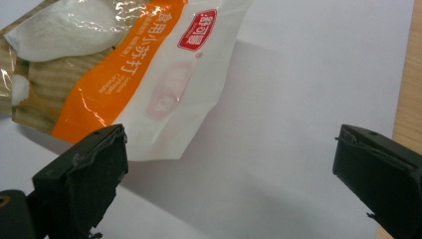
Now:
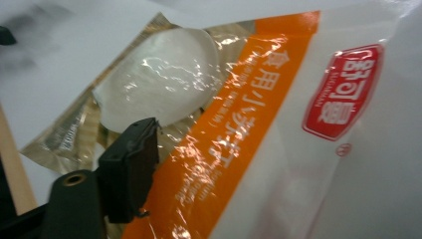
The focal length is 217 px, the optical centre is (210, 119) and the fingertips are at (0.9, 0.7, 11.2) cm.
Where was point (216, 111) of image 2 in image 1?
[124, 48]
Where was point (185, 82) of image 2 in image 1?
[98, 30]
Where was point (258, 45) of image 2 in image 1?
[152, 10]
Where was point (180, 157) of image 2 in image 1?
[99, 73]
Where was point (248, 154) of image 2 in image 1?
[146, 65]
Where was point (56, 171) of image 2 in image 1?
out of view
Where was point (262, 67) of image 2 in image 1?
[155, 22]
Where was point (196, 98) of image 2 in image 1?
[109, 40]
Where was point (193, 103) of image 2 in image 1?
[106, 43]
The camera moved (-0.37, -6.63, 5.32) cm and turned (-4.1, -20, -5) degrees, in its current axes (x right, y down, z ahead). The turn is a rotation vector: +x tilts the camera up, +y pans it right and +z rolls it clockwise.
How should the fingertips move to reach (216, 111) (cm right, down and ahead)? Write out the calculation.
Same point in image 1: (124, 48)
Lens distortion: small
Without the rotation = (124, 48) rotated by (4.1, 20, 5) degrees = (209, 32)
Disparity in y = 32 - 111 = -79 px
Pixels from centre = 32 - 119 = -87 px
Depth = (focal length * move down - pixels from centre * move ahead) / disparity = (217 * (-6.63) - (-87) * 5.32) / (-79) = (-1438.71 - (-462.84)) / (-79) = -975.87 / (-79) = 12.4 cm
Right of the camera = (x - centre x) * depth / focal length = (216 - 210) * 12.4 / 217 = 0.3 cm
Down from the camera = (y - centre y) * depth / focal length = (111 - 119) * 12.4 / 217 = -0.5 cm
From the fingertips = (right, down, depth) - fingertips = (0.3, -0.5, 12.4) - (0.9, 0.7, 11.2) = (-0.6, -1.2, 1.2) cm
Is that point where the fingertips would close? maybe
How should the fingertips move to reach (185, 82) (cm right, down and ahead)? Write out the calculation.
Same point in image 1: (98, 30)
Lens distortion: small
Without the rotation = (98, 30) rotated by (4.1, 20, 5) degrees = (188, 16)
Disparity in y = 16 - 82 = -66 px
Pixels from centre = 16 - 119 = -103 px
Depth = (focal length * move down - pixels from centre * move ahead) / disparity = (217 * (-6.63) - (-103) * 5.32) / (-66) = (-1438.71 - (-547.96)) / (-66) = -890.75 / (-66) = 13.5 cm
Right of the camera = (x - centre x) * depth / focal length = (185 - 210) * 13.5 / 217 = -1.6 cm
Down from the camera = (y - centre y) * depth / focal length = (82 - 119) * 13.5 / 217 = -2.3 cm
From the fingertips = (right, down, depth) - fingertips = (-1.6, -2.3, 13.5) - (0.9, 0.7, 11.2) = (-2.5, -3.0, 2.3) cm
Is that point where the fingertips would close? no
